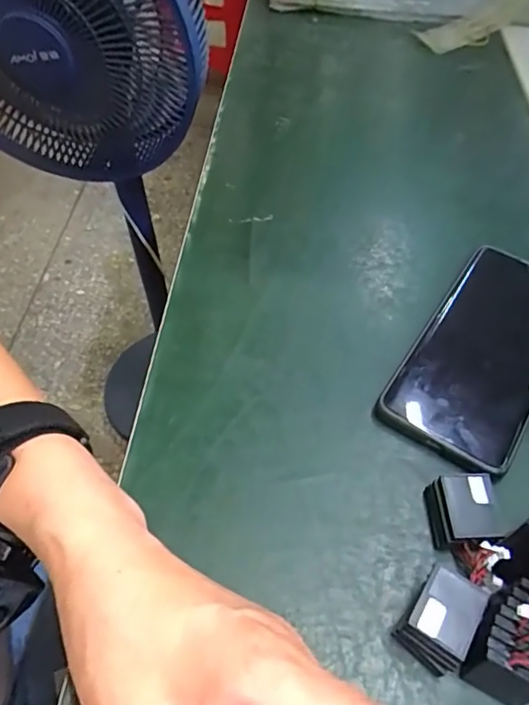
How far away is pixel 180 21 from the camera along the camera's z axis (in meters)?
0.473

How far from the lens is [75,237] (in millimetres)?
1354

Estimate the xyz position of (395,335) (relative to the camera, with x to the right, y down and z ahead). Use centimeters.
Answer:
(8.3, -1.1, 33.9)

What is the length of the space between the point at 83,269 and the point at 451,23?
38.88 inches

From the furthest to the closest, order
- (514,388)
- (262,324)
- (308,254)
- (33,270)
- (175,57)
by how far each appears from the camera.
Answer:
(33,270), (175,57), (308,254), (262,324), (514,388)

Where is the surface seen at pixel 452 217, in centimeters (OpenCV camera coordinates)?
(14.8, -10.6, 41.8)

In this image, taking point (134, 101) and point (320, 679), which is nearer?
point (320, 679)

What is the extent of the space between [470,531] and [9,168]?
1.568m

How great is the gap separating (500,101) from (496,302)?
10.30 inches

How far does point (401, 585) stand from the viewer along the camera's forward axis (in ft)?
0.836

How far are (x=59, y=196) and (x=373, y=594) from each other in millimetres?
1441

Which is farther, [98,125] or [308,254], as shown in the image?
[98,125]

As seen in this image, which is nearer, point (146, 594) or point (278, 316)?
point (146, 594)

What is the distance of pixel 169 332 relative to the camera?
0.340 meters

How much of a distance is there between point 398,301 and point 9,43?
1.457 ft

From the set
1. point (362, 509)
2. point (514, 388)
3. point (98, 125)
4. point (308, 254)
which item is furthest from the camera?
point (98, 125)

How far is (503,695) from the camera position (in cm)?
22.5

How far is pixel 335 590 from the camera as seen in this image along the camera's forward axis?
0.252 m

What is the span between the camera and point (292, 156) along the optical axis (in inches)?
17.98

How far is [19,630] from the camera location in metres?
0.390

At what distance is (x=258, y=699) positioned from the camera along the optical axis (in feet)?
0.562

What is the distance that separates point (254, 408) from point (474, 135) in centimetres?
33.6

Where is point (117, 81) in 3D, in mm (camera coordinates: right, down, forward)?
(-143, -265, 524)
